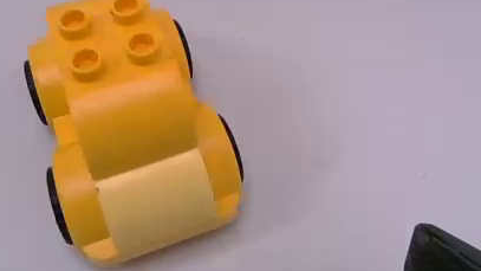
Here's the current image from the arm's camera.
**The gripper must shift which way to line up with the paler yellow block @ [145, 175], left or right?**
Left.

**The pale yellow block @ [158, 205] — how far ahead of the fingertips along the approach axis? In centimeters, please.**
3.7 cm.

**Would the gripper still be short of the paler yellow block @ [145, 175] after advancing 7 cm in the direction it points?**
No.

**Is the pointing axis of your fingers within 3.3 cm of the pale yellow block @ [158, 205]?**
Yes.

